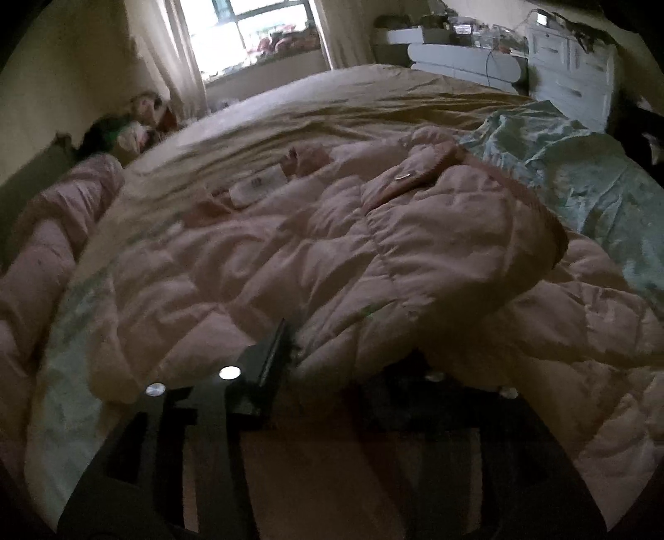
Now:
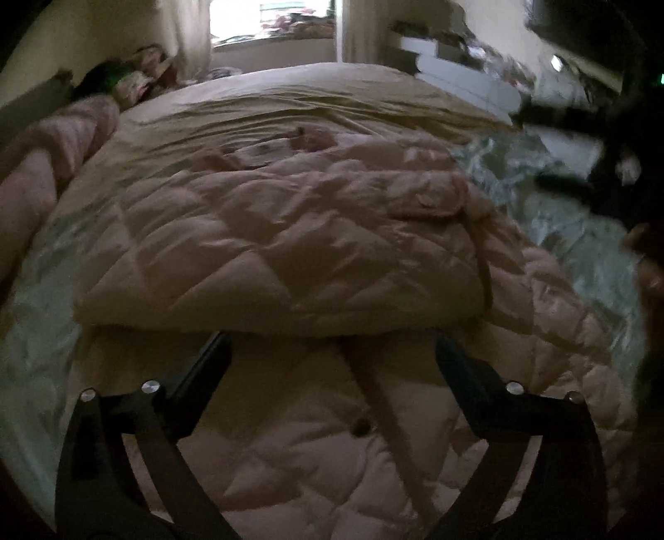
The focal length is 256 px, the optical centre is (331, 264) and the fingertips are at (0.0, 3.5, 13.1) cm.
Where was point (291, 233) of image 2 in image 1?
[256, 280]
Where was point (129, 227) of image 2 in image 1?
[115, 299]
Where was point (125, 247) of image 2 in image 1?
[113, 321]
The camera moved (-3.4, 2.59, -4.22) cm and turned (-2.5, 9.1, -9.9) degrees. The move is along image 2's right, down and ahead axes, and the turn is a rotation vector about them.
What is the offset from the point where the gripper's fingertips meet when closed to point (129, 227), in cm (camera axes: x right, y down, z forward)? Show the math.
Match in image 1: (115, 299)
Lens distortion: too large to triangulate
Estimated depth ≈ 18.2 cm
Right of the camera ≈ -19.0 cm
Down from the camera ≈ -3.4 cm
From the fingertips = (right, down, depth) - fingertips = (-19.0, -3.4, 18.2) - (0.0, 3.5, 13.1) = (-19.0, -6.9, 5.1) cm
If I closed now, would that point be between the fingertips? no
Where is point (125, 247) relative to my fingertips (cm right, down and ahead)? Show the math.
Match in image 1: (113, 321)
Lens distortion: too large to triangulate
Estimated depth ≈ 16.7 cm
Right of the camera ≈ -17.8 cm
Down from the camera ≈ -1.4 cm
From the fingertips = (right, down, depth) - fingertips = (-17.8, -1.4, 16.7) - (0.0, 3.5, 13.1) = (-17.8, -4.9, 3.6) cm
If I closed now, would that point be between the fingertips? no
